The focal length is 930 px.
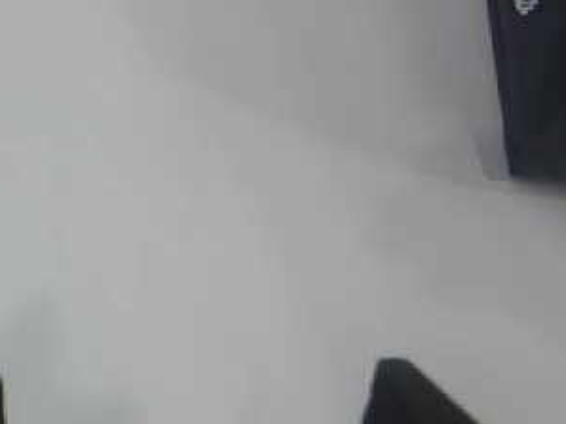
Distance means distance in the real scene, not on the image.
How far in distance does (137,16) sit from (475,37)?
0.19 metres

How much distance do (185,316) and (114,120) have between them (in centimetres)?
12.4

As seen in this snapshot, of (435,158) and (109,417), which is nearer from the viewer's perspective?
(109,417)

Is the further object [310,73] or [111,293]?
[310,73]

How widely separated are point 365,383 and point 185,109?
0.17 metres

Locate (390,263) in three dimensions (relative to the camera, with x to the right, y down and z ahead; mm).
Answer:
(49, 23, 443)

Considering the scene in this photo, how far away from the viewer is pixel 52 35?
1.714ft

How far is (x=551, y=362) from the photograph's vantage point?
0.42 meters

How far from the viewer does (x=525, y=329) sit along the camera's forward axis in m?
0.43

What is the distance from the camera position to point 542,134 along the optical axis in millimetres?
431

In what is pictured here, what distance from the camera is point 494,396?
407 millimetres

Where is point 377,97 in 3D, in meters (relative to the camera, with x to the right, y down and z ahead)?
(0.049, -0.060, 0.501)

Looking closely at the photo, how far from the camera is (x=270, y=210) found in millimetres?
457

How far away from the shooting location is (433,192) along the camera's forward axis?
46.6 centimetres

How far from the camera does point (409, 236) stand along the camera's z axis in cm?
45.1

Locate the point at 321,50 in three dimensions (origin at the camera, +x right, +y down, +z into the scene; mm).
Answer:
(21, -89, 520)

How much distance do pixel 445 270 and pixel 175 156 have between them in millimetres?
143

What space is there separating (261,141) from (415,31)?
0.378 feet

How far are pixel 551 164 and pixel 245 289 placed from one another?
0.493ft

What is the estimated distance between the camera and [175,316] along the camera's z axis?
422mm

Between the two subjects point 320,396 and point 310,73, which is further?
point 310,73
